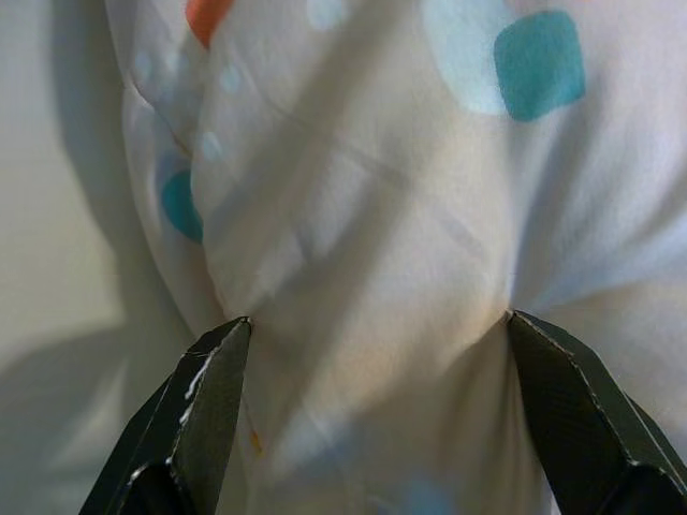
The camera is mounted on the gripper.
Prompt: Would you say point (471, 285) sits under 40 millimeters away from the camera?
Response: nope

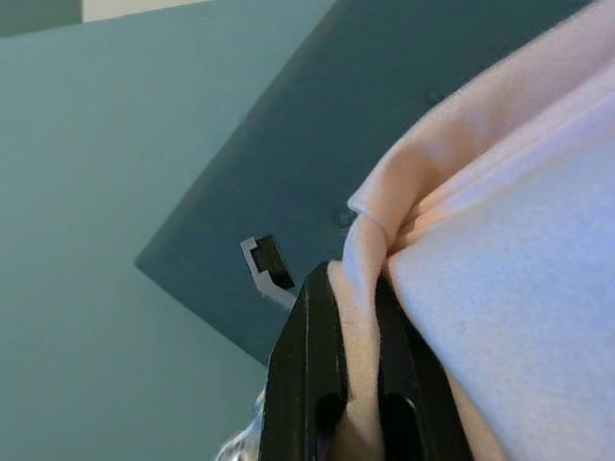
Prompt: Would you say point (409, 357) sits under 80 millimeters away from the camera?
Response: yep

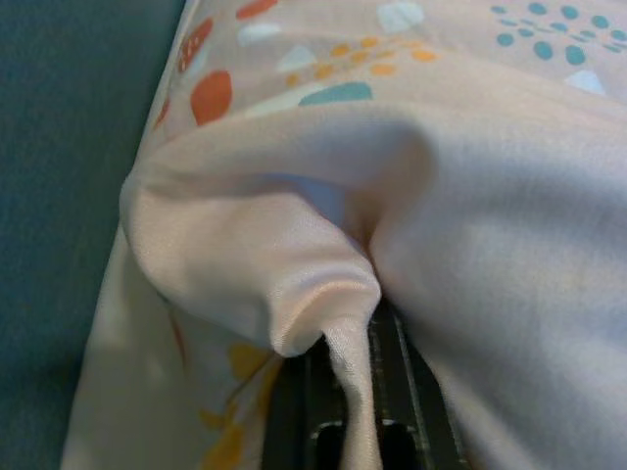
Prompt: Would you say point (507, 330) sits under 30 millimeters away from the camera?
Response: nope

